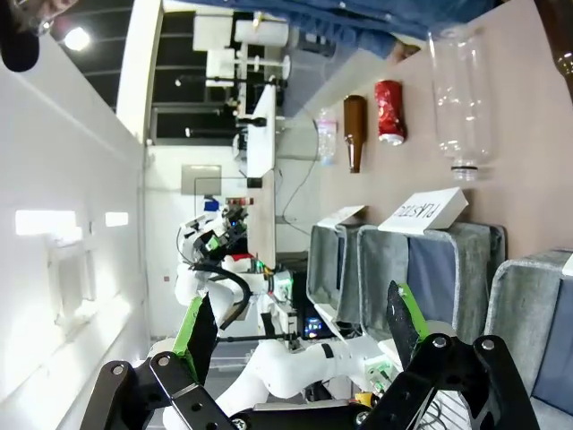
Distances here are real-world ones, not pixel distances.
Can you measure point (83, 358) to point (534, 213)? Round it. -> 12 feet
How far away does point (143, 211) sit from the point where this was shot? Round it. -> 19 feet
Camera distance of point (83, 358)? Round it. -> 9 feet
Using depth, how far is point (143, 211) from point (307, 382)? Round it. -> 18 feet
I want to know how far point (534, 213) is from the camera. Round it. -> 1 foot
